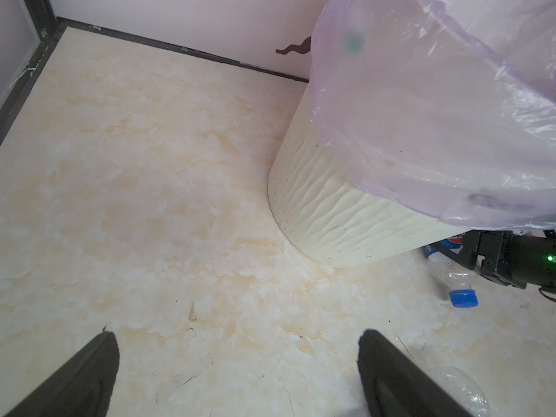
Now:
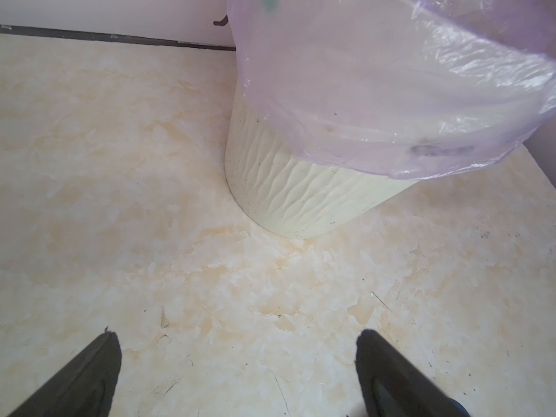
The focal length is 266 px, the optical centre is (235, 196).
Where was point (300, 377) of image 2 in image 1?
[313, 403]
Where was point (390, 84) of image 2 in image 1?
[462, 133]
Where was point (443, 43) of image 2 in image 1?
[522, 105]
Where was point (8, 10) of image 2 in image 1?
[102, 14]
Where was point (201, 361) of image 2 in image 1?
[221, 362]
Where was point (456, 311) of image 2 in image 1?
[484, 378]
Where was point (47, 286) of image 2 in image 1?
[96, 257]
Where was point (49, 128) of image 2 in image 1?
[119, 119]
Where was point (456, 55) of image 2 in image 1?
[533, 117]
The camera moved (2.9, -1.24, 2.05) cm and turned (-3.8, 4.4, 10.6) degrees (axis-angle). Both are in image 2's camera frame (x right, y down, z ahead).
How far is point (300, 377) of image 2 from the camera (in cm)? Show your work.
Match in image 1: (313, 403)
Lens distortion: small, but non-square pixels can throw off triangulation
Depth ≈ 31.5 cm
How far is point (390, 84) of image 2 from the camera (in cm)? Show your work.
Match in image 1: (462, 133)
Lens distortion: small, but non-square pixels can throw off triangulation
Depth ≈ 14.6 cm
